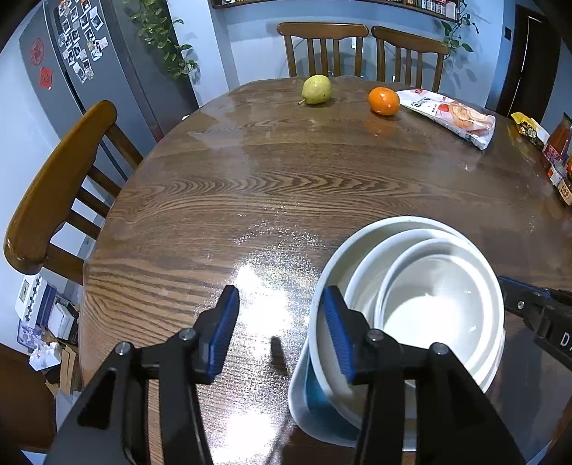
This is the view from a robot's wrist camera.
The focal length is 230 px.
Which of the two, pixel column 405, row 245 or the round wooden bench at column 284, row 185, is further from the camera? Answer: the round wooden bench at column 284, row 185
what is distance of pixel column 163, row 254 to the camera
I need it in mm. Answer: 232mm
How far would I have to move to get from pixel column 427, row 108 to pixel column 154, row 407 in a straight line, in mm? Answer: 604mm
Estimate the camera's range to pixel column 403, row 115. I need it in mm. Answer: 359mm
